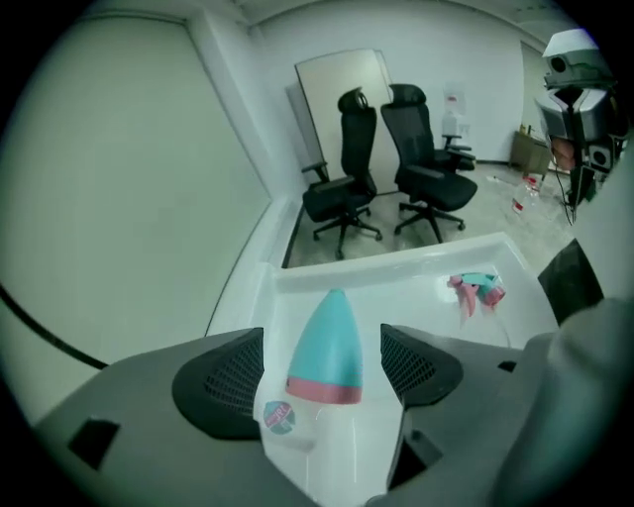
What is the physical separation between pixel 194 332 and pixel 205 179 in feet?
3.20

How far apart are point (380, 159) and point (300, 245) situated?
1.42 m

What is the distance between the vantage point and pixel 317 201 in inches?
47.49

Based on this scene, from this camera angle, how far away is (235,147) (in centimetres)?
108.8

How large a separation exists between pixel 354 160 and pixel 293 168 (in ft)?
3.91

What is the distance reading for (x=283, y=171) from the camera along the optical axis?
1653mm

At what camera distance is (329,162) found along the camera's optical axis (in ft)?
5.62

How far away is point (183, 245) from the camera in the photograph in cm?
66.7

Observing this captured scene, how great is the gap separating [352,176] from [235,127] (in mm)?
1267

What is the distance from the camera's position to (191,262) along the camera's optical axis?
70.7 cm

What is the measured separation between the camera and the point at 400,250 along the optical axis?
4.129ft

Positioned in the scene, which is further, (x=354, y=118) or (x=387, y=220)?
(x=387, y=220)

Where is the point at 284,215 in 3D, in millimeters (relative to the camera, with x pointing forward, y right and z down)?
(1585, -398, -424)

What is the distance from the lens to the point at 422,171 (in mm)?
749

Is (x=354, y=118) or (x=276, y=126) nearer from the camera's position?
(x=354, y=118)

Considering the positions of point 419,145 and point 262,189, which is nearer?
point 419,145

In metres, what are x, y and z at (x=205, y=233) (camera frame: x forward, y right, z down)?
(0.821, -0.744, -0.134)
